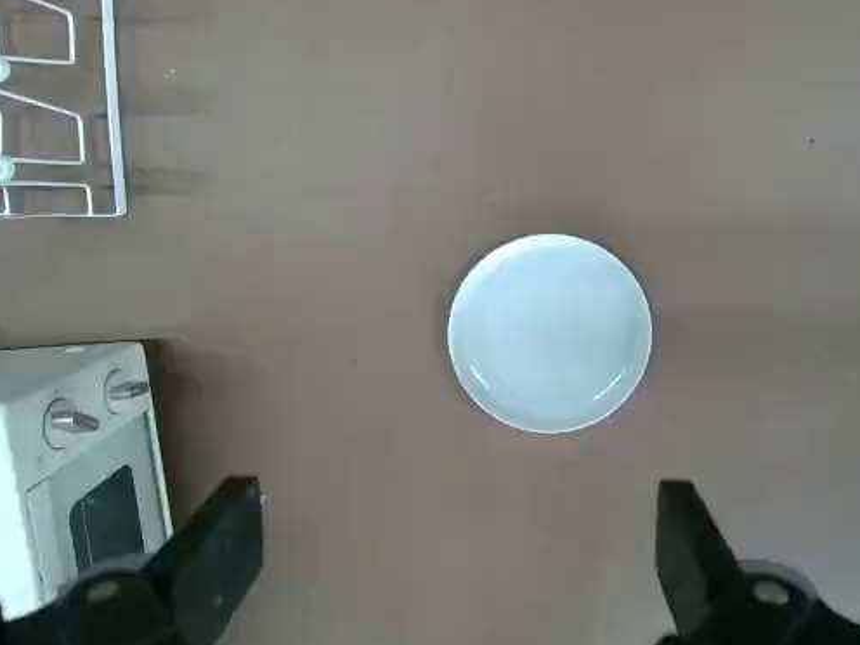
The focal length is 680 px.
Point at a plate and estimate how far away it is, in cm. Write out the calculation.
Pixel: (548, 335)
Opposite edges: (448, 333), (651, 333)
Span in the image = 651 - 448 = 203 px
Physical span ≈ 18.4 cm
Depth = focal length × physical span / span in the image = 680 × 18.4 / 203 = 61.6 cm
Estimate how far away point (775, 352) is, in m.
0.626
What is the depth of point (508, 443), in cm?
64.4
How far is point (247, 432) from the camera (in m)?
0.649
